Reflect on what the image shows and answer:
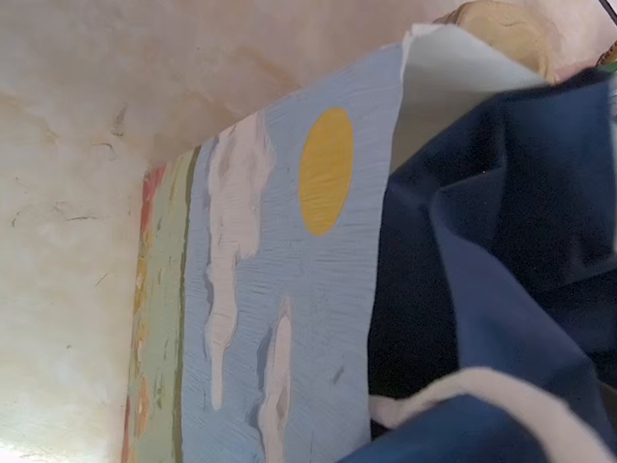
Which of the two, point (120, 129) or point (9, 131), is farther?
point (120, 129)

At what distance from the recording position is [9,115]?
294 mm

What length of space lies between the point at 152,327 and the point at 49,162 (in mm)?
126

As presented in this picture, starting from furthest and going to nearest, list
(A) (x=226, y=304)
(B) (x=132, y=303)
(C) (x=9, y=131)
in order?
1. (B) (x=132, y=303)
2. (C) (x=9, y=131)
3. (A) (x=226, y=304)

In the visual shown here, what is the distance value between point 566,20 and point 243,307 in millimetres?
623

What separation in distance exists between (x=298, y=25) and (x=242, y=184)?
0.918 ft

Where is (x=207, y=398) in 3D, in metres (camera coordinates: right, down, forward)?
(-0.036, 0.057, 0.169)

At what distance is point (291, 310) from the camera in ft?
0.40

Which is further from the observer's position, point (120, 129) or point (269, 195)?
point (120, 129)

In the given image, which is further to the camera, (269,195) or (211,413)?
(211,413)

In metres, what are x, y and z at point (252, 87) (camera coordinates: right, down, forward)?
(-0.043, -0.104, 0.377)

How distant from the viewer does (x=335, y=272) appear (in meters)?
0.11

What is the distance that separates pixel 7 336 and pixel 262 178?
232 millimetres

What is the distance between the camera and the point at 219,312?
0.547 ft

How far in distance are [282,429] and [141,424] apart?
17.9 cm

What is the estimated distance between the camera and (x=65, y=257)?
0.31 metres

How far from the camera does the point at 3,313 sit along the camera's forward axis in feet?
0.94

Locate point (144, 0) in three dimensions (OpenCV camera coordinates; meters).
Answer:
(-0.112, -0.147, 0.337)

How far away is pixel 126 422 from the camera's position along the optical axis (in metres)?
0.31

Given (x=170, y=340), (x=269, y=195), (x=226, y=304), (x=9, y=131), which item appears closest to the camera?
(x=269, y=195)

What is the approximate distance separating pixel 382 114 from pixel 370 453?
2.48 inches

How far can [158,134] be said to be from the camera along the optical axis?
1.111 ft

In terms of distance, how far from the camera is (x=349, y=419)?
97mm
